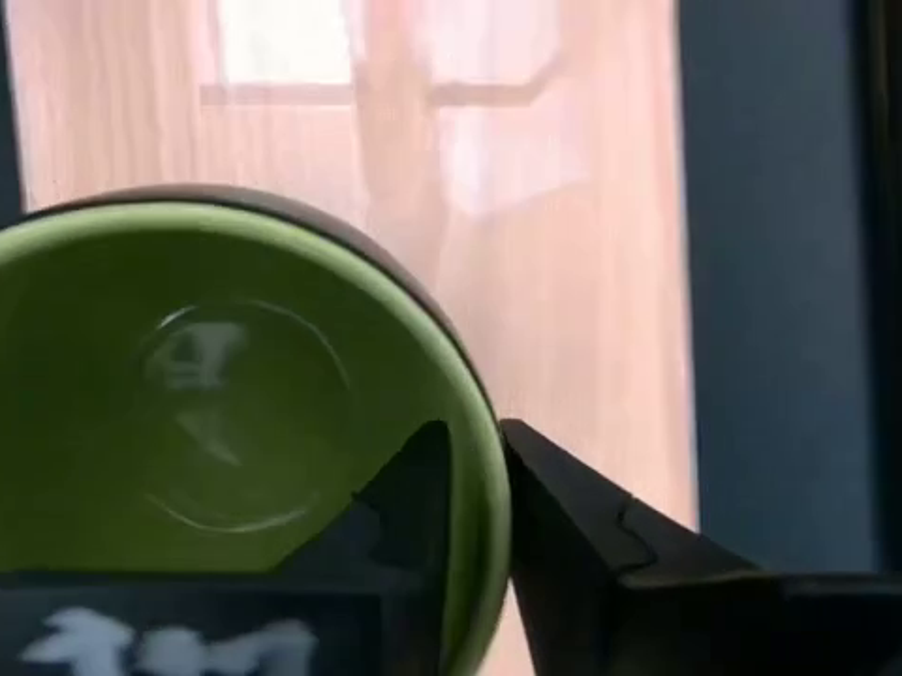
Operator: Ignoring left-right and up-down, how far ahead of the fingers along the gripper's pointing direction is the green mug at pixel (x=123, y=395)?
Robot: 0.023 metres
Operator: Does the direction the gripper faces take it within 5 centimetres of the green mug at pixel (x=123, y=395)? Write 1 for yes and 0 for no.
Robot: 0
